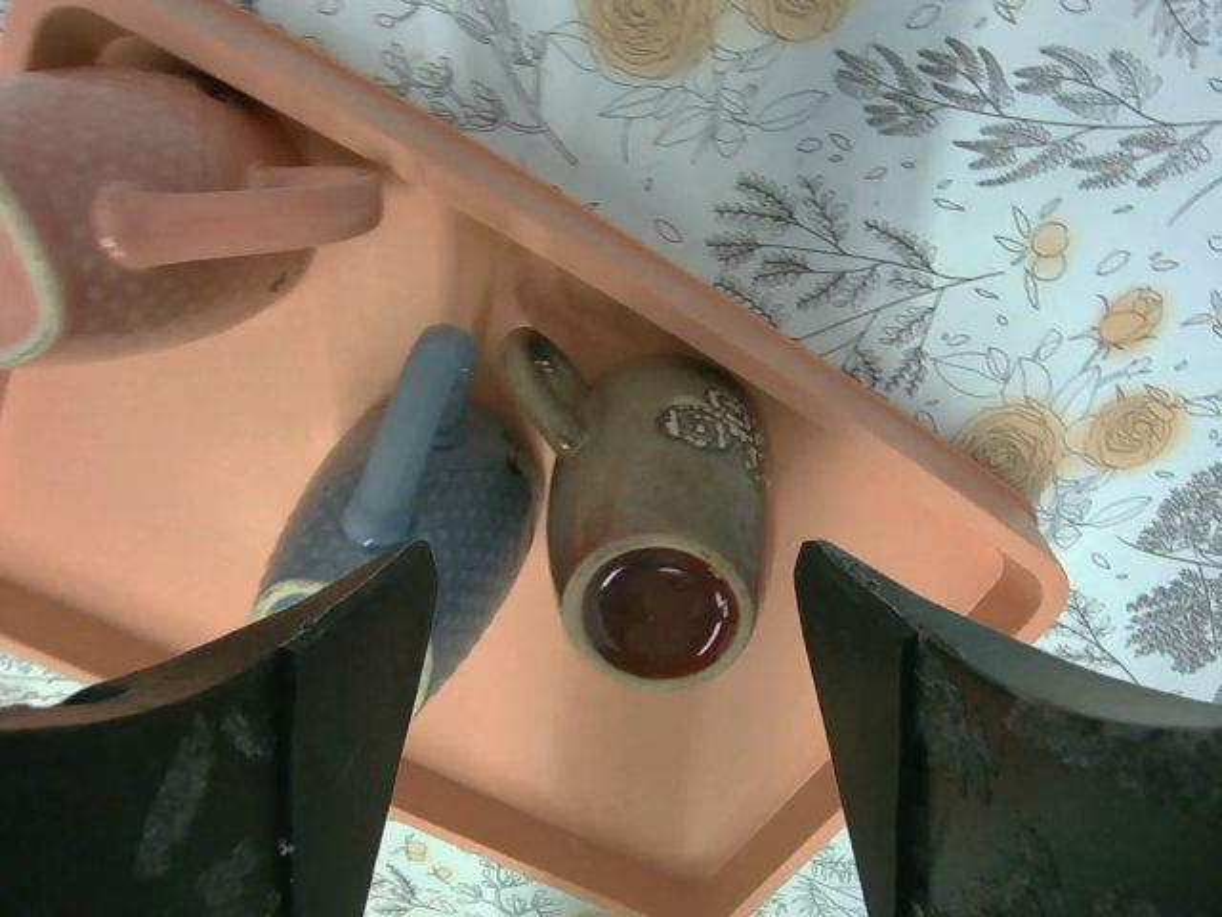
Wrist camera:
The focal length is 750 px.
<question>Is the pink tray at (155, 472) neither right of the centre nor in the exact middle of the photo?
a: yes
b: no</question>
<answer>a: yes</answer>
<question>If the pink tray at (155, 472) were pushed a little toward the right edge of the frame, would it get farther from the centre?
a: no
b: yes</question>
<answer>a: no</answer>
<question>A pointer held at the blue mug at (430, 469) should indicate the brown mug at (659, 488). Which way in the image does it aim horizontally, left or right?
a: left
b: right</question>
<answer>b: right</answer>
<question>After the brown mug at (659, 488) and the blue mug at (430, 469) trade places, the blue mug at (430, 469) ends up on which side of where it started in the image, right or left?
a: left
b: right</question>
<answer>b: right</answer>
